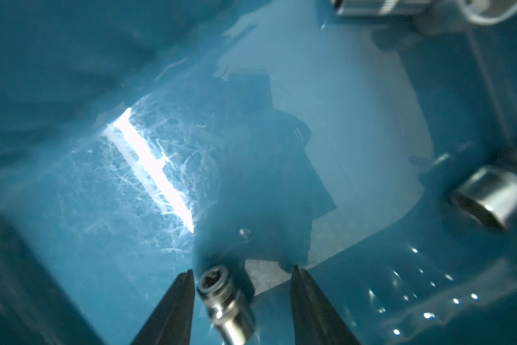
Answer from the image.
Under 1 inch from my fingertips to the small chrome socket at (225, 305)?
=> Yes.
